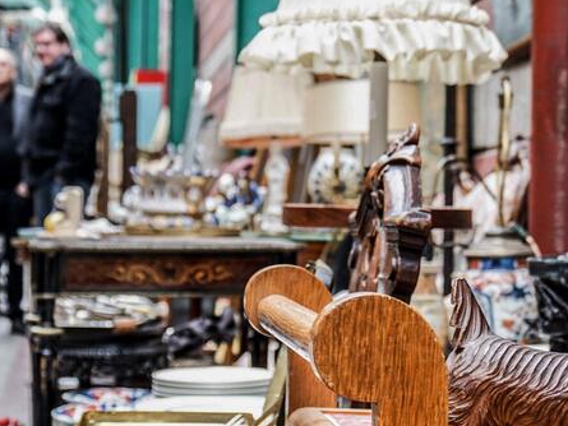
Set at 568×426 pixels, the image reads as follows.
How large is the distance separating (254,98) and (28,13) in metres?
44.5

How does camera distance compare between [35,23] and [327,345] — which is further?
[35,23]

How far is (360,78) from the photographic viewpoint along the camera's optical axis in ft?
12.7

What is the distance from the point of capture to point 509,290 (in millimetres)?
2524

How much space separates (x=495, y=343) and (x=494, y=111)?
137 inches

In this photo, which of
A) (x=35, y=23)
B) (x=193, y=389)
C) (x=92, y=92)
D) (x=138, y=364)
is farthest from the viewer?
(x=35, y=23)

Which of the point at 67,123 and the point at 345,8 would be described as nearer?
the point at 345,8

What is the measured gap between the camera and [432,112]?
497cm

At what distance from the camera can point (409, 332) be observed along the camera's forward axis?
98cm

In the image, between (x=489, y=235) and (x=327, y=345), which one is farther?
(x=489, y=235)

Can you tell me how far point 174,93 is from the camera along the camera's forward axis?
15.9 meters

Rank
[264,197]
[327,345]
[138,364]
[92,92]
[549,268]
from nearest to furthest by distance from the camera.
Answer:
[327,345]
[549,268]
[138,364]
[264,197]
[92,92]

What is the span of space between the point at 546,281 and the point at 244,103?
2847 mm

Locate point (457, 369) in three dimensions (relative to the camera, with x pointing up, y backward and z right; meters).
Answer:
(-0.13, -1.11, 0.14)

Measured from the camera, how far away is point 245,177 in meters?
5.89

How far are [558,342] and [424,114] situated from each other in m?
3.03

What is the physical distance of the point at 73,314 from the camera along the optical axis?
15.2 feet

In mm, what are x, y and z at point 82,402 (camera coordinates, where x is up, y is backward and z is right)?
(-413, -2941, -440)

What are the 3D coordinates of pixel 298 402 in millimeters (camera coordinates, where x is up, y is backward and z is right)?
(-243, -1727, 18)

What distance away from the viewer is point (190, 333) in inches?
191

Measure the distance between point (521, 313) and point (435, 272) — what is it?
50 cm

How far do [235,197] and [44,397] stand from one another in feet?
4.60

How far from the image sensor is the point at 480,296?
249 cm
